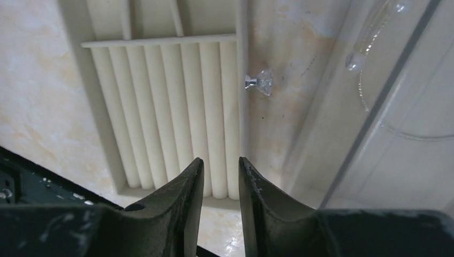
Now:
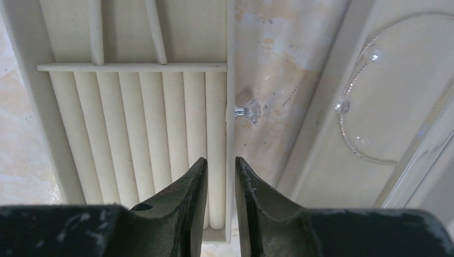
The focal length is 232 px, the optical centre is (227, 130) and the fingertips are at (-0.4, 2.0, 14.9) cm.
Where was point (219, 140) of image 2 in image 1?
[234, 111]
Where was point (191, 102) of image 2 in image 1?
[207, 73]
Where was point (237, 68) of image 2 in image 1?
[252, 39]
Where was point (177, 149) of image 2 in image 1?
[196, 119]
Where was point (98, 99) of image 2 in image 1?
[129, 72]
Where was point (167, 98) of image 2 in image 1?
[185, 69]
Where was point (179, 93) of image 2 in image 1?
[196, 64]
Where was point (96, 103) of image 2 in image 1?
[127, 76]
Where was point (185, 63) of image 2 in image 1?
[202, 35]
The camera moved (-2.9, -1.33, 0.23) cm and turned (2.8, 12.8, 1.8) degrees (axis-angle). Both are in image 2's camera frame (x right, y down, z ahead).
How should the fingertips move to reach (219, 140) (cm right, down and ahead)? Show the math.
Match in image 1: (234, 111)
Lens distortion: small
With the camera's turn undone = (234, 111) rotated by (-2.8, -12.8, -1.8) degrees = (181, 123)
Shift in x = 181 - 219 = -38 px
Pixels from centre = 181 - 227 = -46 px
Depth = (focal length * move right - pixels from centre * move ahead) / shift = (232 * (-2.9) - (-46) * 0.23) / (-38) = (-672.8 - (-10.58)) / (-38) = -662.22 / (-38) = 17.4 cm
Right of the camera = (x - centre x) * depth / focal length = (219 - 227) * 17.4 / 232 = -0.6 cm
Down from the camera = (y - centre y) * depth / focal length = (140 - 130) * 17.4 / 232 = 0.8 cm
From the fingertips = (right, down, depth) - fingertips = (-0.6, 0.8, 17.4) - (-0.4, 2.0, 14.9) = (-0.2, -1.2, 2.5) cm
Is that point where the fingertips would close? no
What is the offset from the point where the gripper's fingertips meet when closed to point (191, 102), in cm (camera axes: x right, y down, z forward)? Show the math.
Match in image 1: (207, 73)
Lens distortion: small
With the camera's turn undone = (207, 73) rotated by (-2.8, -12.8, -1.8) degrees = (152, 84)
Shift in x = 152 - 191 = -39 px
Pixels from centre = 152 - 227 = -75 px
Depth = (focal length * move right - pixels from centre * move ahead) / shift = (232 * (-2.9) - (-75) * 0.23) / (-39) = (-672.8 - (-17.25)) / (-39) = -655.55 / (-39) = 16.8 cm
Right of the camera = (x - centre x) * depth / focal length = (191 - 227) * 16.8 / 232 = -2.6 cm
Down from the camera = (y - centre y) * depth / focal length = (102 - 130) * 16.8 / 232 = -2.0 cm
From the fingertips = (right, down, depth) - fingertips = (-2.6, -2.0, 16.8) - (-0.4, 2.0, 14.9) = (-2.2, -4.0, 1.9) cm
Is that point where the fingertips would close? no
